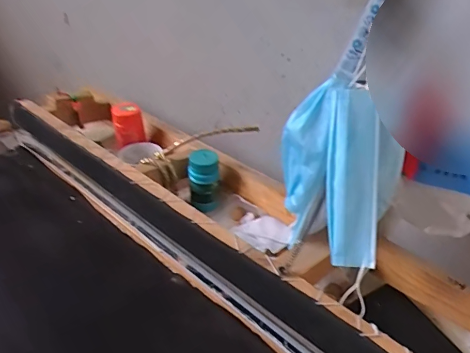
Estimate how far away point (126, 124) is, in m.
0.716
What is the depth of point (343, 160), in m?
0.393
